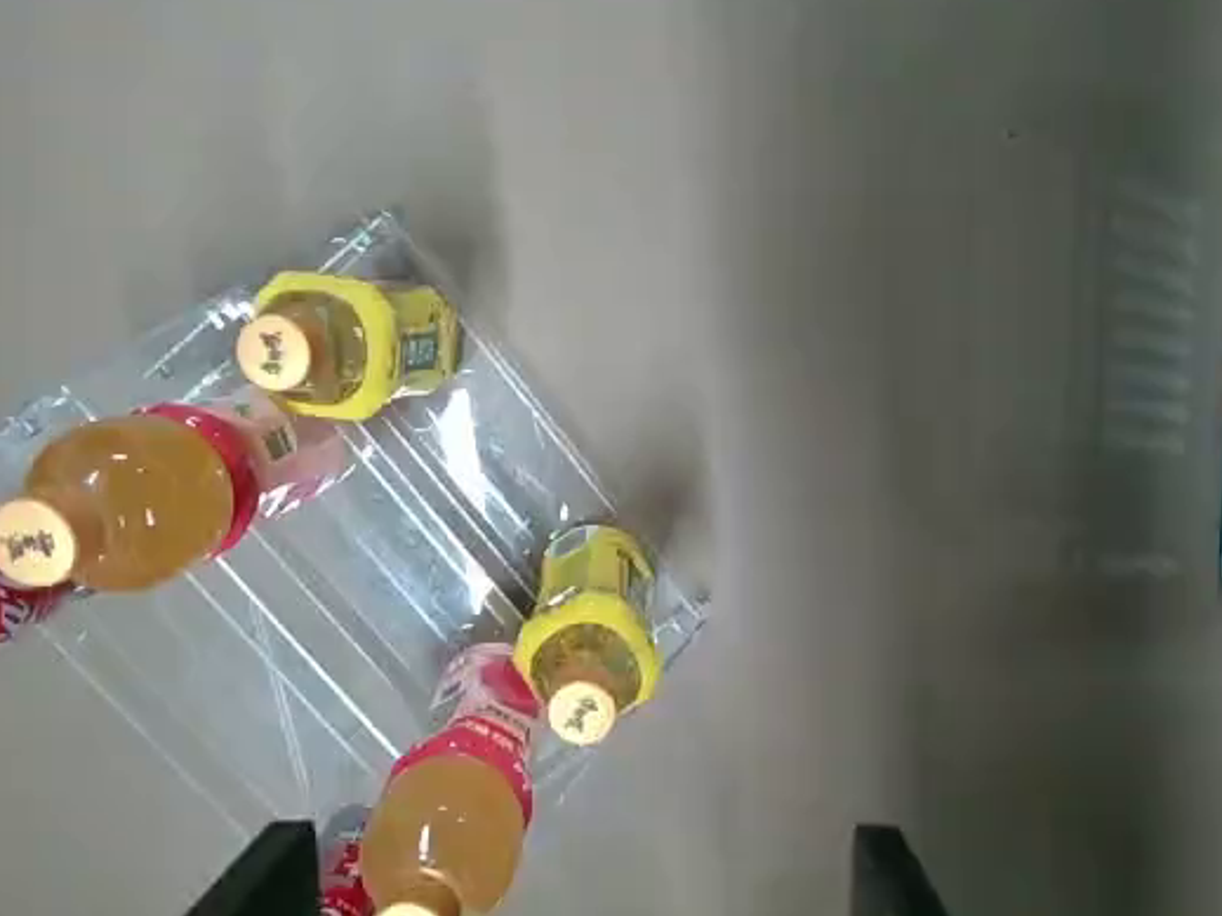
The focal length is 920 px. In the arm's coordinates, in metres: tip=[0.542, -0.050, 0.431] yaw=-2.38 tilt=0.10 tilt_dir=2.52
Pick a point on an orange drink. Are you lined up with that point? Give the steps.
Orange drink: pixel (450, 827)
Spot straight below the gripper: (624, 470)
Gap right in the picture: about -0.066 m
Gap up in the picture: about -0.106 m
Picture right, in the arm's axes = (cos(yaw), sin(yaw)) = (cos(-2.38), sin(-2.38)) = (-0.724, -0.690)
Picture up, in the arm's axes = (-sin(yaw), cos(yaw)) = (0.690, -0.724)
Move = gap right * picture right + gap up * picture up = -0.066 * (-0.724, -0.690) + (-0.106) * (0.690, -0.724) = (-0.025, 0.122) m
New position = tip + move = (0.542, -0.050) + (-0.025, 0.122) = (0.517, 0.072) m
Length of the move = sqrt((-0.025)^2 + 0.122^2) = 0.125 m
Lined up (within 0.02 m)? 0.125 >= 0.02, so no
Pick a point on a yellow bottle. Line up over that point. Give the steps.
Yellow bottle: pixel (582, 651)
Spot straight below the gripper: (624, 470)
Gap right in the picture: about -0.016 m
Gap up in the picture: about -0.054 m
Picture right, in the arm's axes = (cos(yaw), sin(yaw)) = (cos(-2.38), sin(-2.38)) = (-0.724, -0.690)
Picture up, in the arm's axes = (-sin(yaw), cos(yaw)) = (0.690, -0.724)
Move = gap right * picture right + gap up * picture up = -0.016 * (-0.724, -0.690) + (-0.054) * (0.690, -0.724) = (-0.026, 0.050) m
New position = tip + move = (0.542, -0.050) + (-0.026, 0.050) = (0.516, 0.000) m
Length of the move = sqrt((-0.026)^2 + 0.050^2) = 0.056 m
Already lined up (within 0.02 m)? 0.056 >= 0.02, so no
